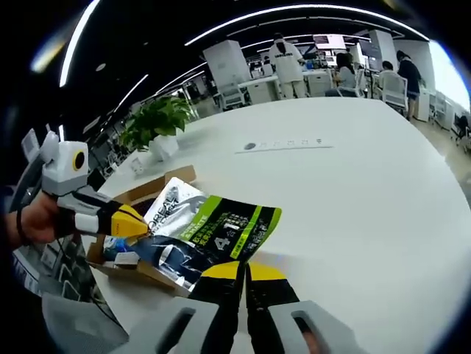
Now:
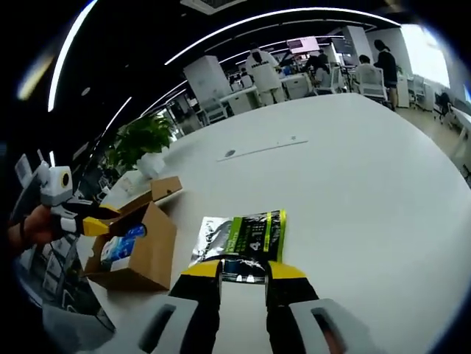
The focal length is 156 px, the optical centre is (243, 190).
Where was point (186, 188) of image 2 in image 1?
[201, 178]
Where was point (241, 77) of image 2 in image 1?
[262, 64]
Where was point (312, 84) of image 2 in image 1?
[334, 81]
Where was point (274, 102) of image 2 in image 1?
[294, 94]
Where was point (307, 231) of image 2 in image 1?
[325, 247]
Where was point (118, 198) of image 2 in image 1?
[127, 178]
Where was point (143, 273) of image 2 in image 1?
[152, 271]
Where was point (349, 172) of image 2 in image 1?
[371, 189]
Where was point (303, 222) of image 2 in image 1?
[321, 236]
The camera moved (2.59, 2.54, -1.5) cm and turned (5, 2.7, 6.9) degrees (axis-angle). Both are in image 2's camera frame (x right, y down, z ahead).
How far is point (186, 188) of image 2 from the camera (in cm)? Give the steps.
Same point in image 1: (201, 178)
Lens distortion: small
With the camera's turn undone = (201, 178) rotated by (-5, -2.7, -6.9) degrees = (193, 197)
Disparity in y = 197 − 188 = 9 px, too small to triangulate
Estimated depth ≈ 44.9 cm
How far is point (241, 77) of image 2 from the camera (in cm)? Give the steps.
Same point in image 1: (262, 64)
Lens distortion: too large to triangulate
Estimated depth ≈ 433.2 cm
